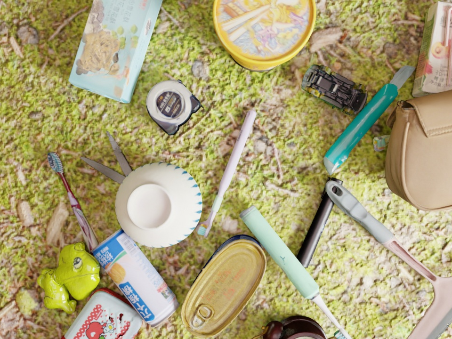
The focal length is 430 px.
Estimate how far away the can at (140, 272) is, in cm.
59.1
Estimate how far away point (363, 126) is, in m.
0.592
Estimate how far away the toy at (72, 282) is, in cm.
60.2
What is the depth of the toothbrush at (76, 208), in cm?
60.8
